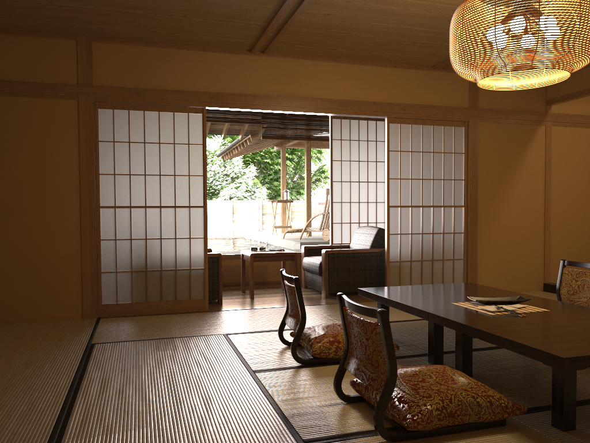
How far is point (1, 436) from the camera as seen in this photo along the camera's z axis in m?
2.16

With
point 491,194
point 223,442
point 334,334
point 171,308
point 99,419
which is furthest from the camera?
point 491,194

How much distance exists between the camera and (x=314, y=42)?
4.70 metres

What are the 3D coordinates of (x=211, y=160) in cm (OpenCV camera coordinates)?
(-283, -242, 1724)

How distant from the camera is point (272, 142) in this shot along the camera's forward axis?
10.2m

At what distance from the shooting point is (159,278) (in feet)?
24.4

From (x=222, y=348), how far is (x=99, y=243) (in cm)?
179

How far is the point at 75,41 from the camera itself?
4.47m

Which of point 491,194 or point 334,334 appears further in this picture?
point 491,194

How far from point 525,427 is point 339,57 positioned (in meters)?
3.98

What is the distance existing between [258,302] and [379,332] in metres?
3.36

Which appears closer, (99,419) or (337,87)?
(99,419)

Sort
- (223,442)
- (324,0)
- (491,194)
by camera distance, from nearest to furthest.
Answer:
(223,442) < (324,0) < (491,194)

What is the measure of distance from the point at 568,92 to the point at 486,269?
215cm

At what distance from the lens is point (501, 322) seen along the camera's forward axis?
2671mm

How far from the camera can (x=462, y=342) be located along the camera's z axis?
2.84 meters

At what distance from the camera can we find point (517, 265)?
5916 millimetres

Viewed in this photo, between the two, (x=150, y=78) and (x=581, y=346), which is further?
(x=150, y=78)

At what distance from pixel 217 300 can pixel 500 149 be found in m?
3.58

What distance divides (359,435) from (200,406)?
0.80m

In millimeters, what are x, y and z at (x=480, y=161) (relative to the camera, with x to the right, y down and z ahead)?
(2075, -789, 5722)

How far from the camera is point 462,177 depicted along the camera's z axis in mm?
8672

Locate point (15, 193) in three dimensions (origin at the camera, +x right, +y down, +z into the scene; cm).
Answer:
(-239, -33, 438)
